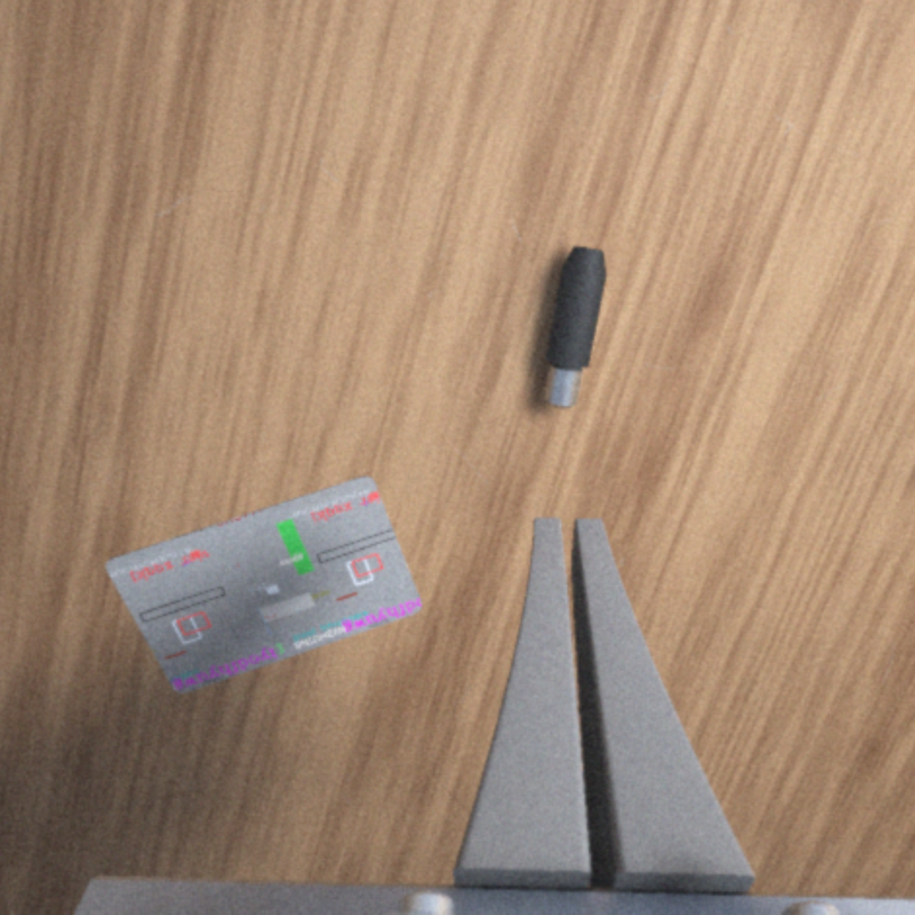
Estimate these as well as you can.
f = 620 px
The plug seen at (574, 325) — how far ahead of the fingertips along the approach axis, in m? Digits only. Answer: 0.079
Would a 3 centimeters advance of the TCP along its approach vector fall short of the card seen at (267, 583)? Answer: Yes.
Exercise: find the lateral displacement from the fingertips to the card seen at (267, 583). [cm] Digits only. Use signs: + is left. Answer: +9.1
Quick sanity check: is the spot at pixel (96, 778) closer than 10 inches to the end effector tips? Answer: Yes.
